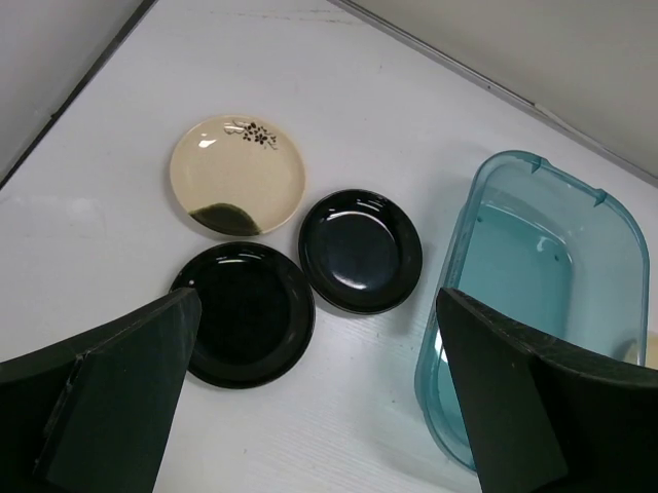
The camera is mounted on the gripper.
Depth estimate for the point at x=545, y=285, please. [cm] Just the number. 53.6
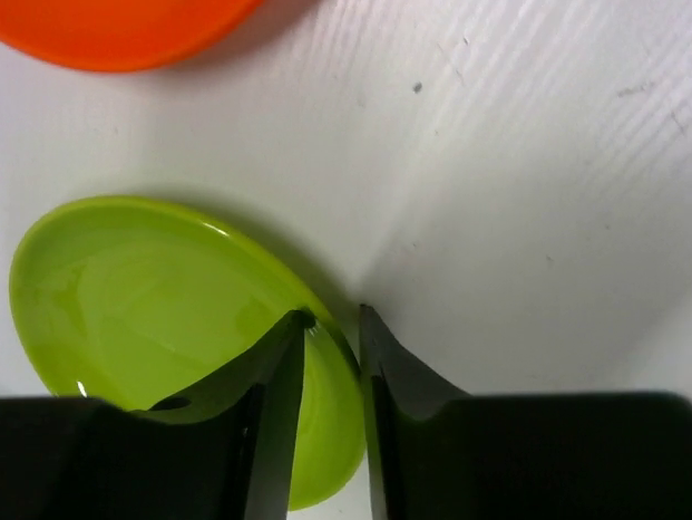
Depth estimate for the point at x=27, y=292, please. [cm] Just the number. 18.5
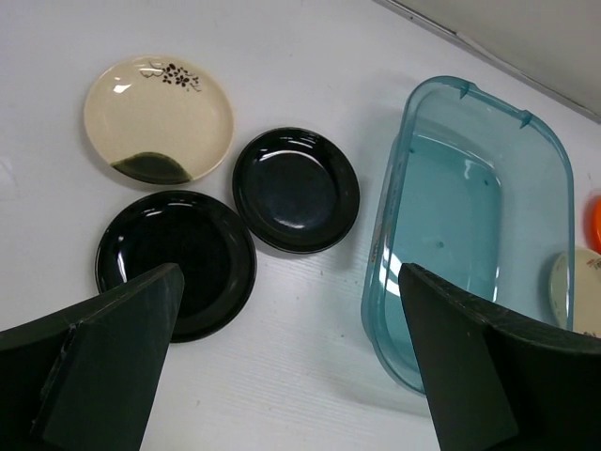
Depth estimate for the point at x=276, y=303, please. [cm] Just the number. 39.3
